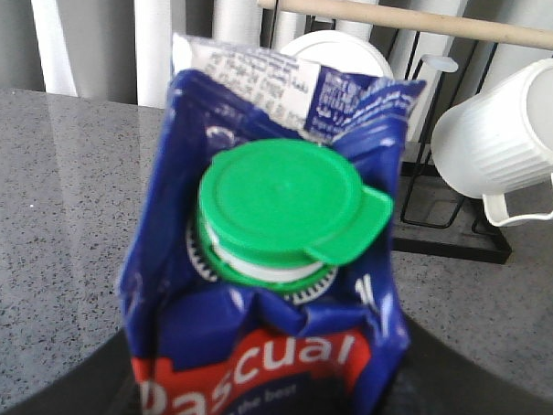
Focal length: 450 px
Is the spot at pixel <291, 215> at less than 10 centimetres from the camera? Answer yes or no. Yes.
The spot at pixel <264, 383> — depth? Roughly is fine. 8 centimetres.
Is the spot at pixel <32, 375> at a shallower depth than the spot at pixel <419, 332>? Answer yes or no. No.
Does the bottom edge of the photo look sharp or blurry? Blurry
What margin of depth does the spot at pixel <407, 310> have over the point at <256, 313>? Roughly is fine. 25 centimetres.
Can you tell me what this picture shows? A dark blue pouch with a green cap and the word "Pascual" on it is held up close to the camera above a speckled grey counter, with a dish rack holding a white mug behind it.
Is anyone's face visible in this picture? No, there isn't one.
